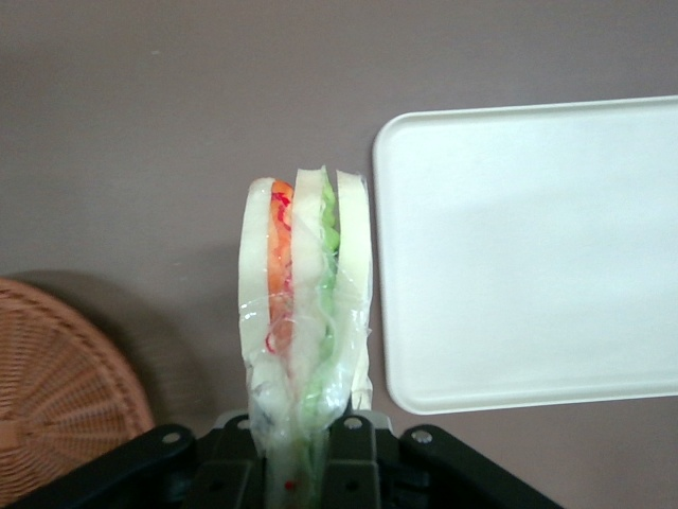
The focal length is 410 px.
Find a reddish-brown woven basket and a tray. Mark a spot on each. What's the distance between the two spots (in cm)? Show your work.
Reddish-brown woven basket: pixel (74, 403), depth ~ 35.8 cm
Tray: pixel (528, 220), depth ~ 36.4 cm
Difference in the image plane ~ 43.1 cm
Depth difference = 36.4 - 35.8 = 0.6 cm
Total distance = sqrt(difference in the image plane**2 + depth difference**2) = sqrt(43.1**2 + 0.6**2) = 43.1 cm
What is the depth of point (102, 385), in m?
0.36
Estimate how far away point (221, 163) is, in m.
0.36
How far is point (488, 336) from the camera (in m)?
0.37
